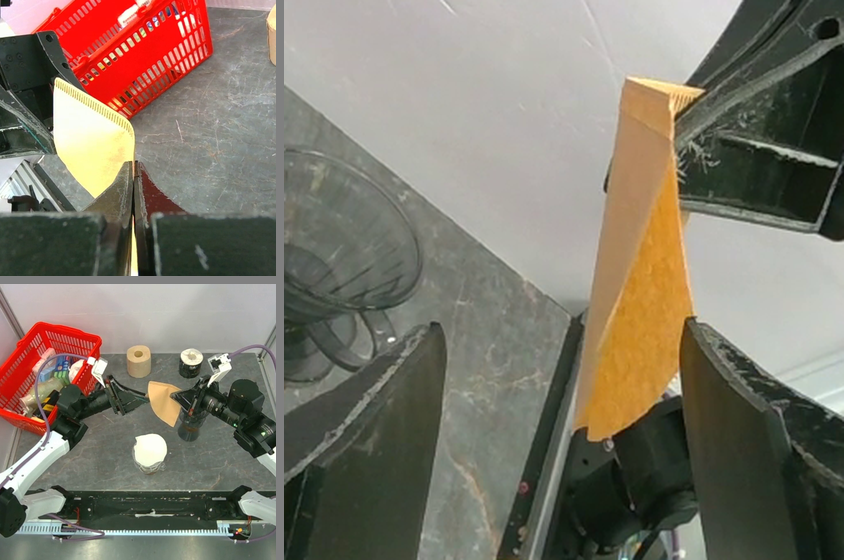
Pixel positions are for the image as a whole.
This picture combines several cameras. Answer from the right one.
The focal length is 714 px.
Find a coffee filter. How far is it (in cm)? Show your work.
Location: (642, 270)
Edges: (621, 428), (675, 85)
Size in pixels = √((675 - 621)² + (428 - 85)²) = 347 px
True size ≈ 10.0 cm
Distance = focal length × true size / size in pixels = 714 × 10.0 / 347 = 20.6 cm
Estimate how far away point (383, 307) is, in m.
0.345
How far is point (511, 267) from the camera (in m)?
0.823
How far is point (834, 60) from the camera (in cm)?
22.8
